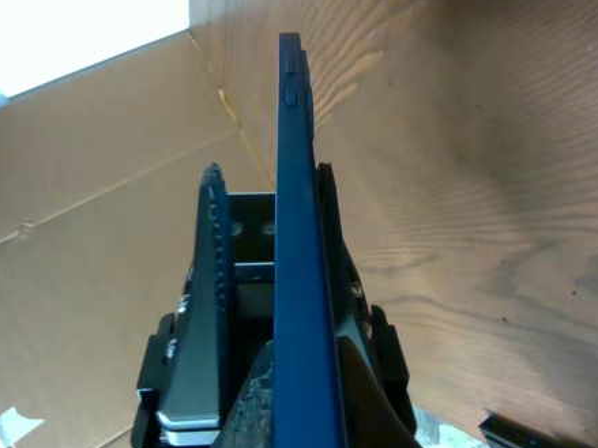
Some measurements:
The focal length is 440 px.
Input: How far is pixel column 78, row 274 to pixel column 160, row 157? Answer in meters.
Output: Just about 0.249 m.
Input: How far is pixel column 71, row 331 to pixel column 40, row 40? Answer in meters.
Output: Just about 0.475 m.
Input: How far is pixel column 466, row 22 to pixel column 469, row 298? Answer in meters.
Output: Just about 0.255 m.
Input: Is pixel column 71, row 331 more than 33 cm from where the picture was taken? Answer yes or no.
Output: yes
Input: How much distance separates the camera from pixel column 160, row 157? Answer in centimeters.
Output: I'd say 81.1 cm.
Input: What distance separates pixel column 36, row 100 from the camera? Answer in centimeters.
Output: I'd estimate 77.1 cm.
